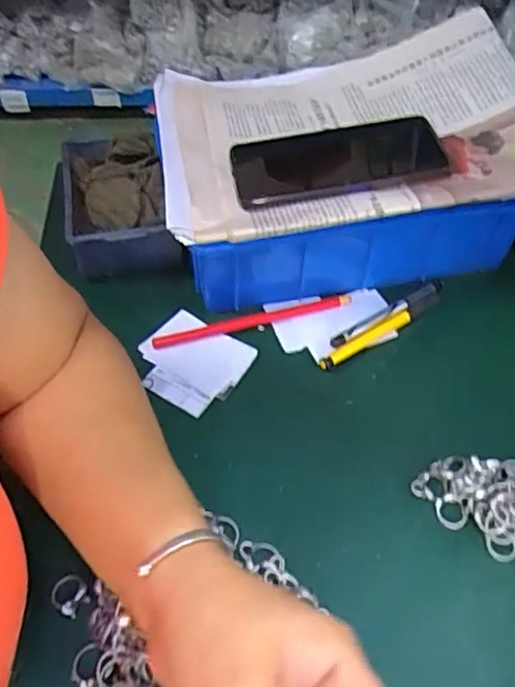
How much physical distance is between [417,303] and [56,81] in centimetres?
213.8

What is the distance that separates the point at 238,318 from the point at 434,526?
0.213 m

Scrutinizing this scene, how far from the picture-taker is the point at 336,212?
0.431 m

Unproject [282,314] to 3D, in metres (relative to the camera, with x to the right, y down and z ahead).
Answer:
(0.021, -0.025, 0.502)

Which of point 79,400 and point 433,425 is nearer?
point 79,400

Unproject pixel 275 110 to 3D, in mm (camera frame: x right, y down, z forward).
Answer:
(16, -211, 540)

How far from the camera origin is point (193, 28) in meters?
2.305

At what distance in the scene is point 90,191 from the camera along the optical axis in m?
0.529

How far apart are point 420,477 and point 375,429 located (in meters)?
0.045

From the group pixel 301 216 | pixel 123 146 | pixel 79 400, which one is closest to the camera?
pixel 79 400

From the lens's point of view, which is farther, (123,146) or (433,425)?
(123,146)

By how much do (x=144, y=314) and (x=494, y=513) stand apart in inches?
13.29

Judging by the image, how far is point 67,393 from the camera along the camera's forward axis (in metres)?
0.322

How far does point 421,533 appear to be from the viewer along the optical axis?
1.304ft

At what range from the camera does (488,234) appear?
497mm

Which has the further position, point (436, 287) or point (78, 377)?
point (436, 287)

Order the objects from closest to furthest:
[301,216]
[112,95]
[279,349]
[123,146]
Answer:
[301,216]
[279,349]
[123,146]
[112,95]

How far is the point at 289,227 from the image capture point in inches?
16.88

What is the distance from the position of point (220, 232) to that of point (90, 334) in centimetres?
12.8

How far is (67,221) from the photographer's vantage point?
19.93 inches

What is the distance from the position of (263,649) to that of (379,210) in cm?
30.3

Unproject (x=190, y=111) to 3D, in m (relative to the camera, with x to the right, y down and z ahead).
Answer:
(-0.060, -0.211, 0.542)

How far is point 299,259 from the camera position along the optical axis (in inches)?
20.99
